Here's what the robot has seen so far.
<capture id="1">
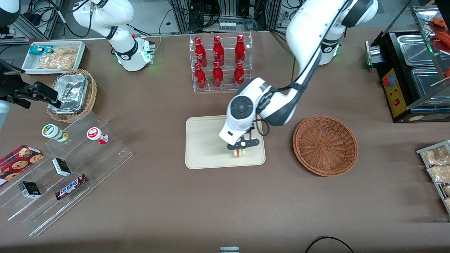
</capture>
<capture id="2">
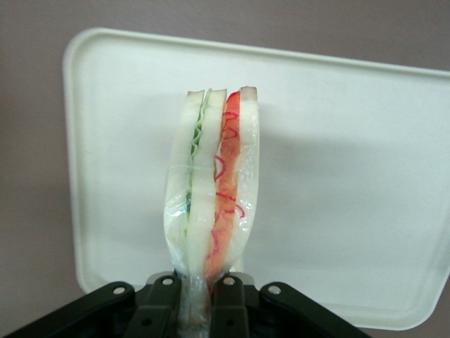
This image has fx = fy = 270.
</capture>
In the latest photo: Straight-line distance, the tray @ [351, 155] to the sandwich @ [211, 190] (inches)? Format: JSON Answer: {"estimate_in": 6.8}
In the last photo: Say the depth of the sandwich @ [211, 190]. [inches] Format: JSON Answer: {"estimate_in": 5.0}
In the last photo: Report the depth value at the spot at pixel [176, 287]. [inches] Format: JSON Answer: {"estimate_in": 4.5}
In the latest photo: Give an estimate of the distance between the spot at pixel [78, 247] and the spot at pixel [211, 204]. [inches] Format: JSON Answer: {"estimate_in": 8.9}
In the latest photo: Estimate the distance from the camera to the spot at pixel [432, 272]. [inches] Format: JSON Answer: {"estimate_in": 11.2}
